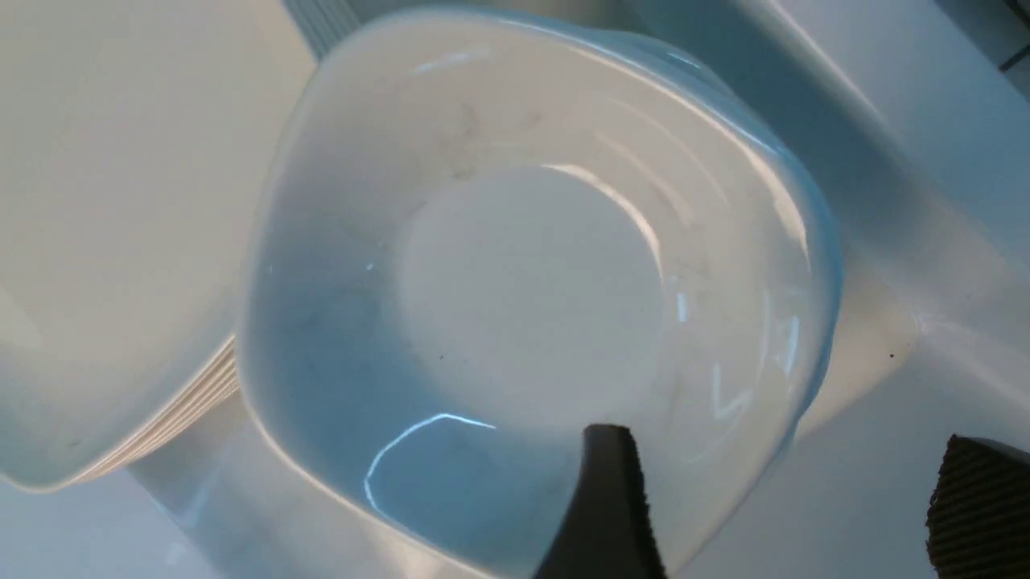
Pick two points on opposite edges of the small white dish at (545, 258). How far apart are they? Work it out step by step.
Actual span ≈ 13.4 cm
Edge pixels: (257, 227), (824, 371)
Apparent span = √((824 - 257)² + (371 - 227)²) = 585 px
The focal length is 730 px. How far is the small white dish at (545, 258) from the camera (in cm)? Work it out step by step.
Depth = focal length × actual span / apparent span = 730 × 13.4 / 585 = 16.7 cm
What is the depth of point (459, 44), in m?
0.15
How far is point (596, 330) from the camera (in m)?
0.18
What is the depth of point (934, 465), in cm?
27.1
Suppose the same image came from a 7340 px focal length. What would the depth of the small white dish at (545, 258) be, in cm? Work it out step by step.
Depth = focal length × actual span / apparent span = 7340 × 13.4 / 585 = 168.1 cm
